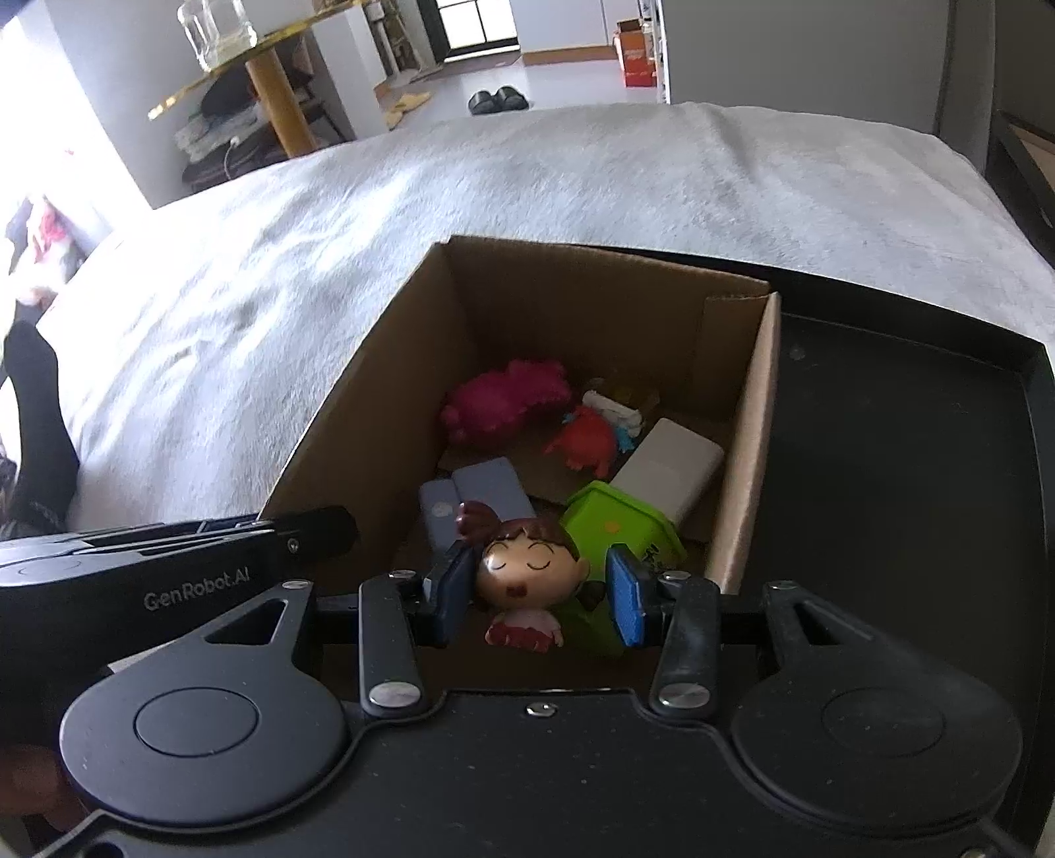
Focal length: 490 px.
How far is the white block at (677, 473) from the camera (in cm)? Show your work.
Real size ~ 3.5 cm
Edges: (639, 448), (703, 490)
Size in the image = sqrt((703 - 639)**2 + (490 - 448)**2) = 77 px
Depth = focal length * real size / size in the image = 490 * 3.5 / 77 = 22.3 cm
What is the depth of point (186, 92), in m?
0.564
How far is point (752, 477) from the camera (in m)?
0.133
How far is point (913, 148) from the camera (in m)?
0.394
